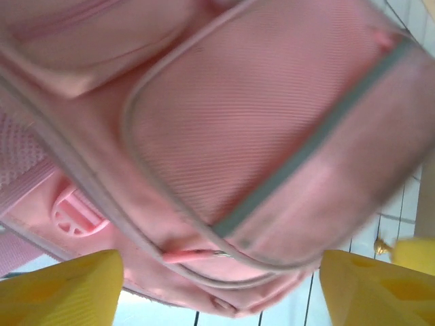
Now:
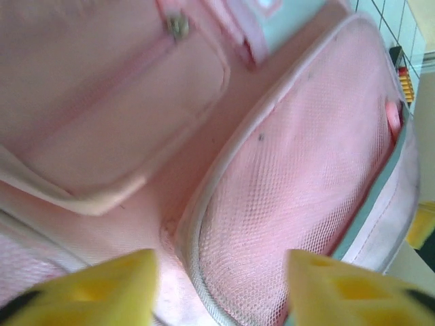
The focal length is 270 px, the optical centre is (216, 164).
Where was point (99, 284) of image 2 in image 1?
on the gripper
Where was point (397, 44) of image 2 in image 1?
[405, 28]
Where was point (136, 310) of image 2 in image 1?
on the gripper
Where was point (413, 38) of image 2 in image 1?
[424, 23]
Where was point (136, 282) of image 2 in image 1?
on the gripper
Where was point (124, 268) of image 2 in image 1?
on the gripper
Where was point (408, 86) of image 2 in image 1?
hidden
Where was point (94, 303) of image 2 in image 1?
on the gripper
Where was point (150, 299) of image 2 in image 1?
on the gripper
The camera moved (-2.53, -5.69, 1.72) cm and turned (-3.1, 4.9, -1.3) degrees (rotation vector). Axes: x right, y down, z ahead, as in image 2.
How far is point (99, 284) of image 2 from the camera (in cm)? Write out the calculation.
Match in image 1: it moves with the camera, so can't triangulate
Depth: about 7.2 cm
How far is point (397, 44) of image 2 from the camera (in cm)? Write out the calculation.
Match in image 1: (405, 28)
Lens distortion: small
Without the rotation = (405, 28) rotated by (3.1, -4.9, 1.3) degrees = (380, 21)
Parallax in y = 21 - 44 = -23 px
Pixels from centre = 21 - 164 = -143 px
Depth = (focal length * move down - pixels from centre * move ahead) / parallax = (270 * (-5.69) - (-143) * 1.72) / (-23) = (-1536.3 - (-245.96)) / (-23) = -1290.34 / (-23) = 56.1 cm
